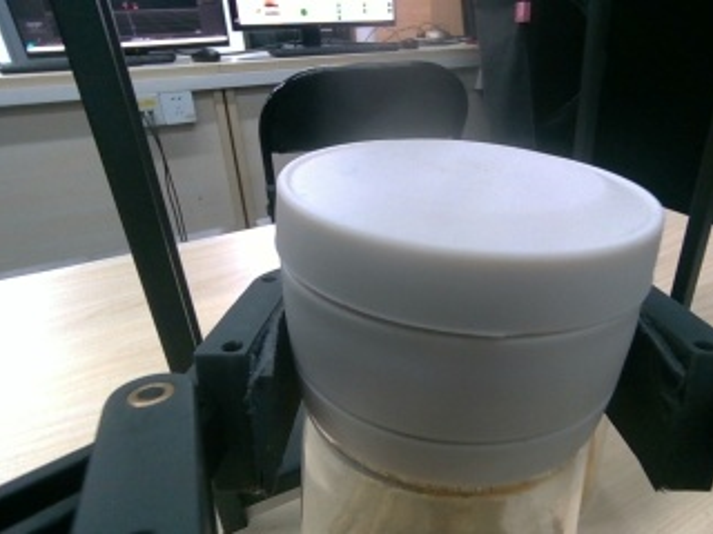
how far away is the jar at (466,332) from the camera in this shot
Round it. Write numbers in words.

six centimetres

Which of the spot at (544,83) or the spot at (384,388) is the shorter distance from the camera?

the spot at (384,388)

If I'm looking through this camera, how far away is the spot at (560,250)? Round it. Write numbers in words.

five centimetres

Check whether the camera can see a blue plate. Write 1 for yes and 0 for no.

0

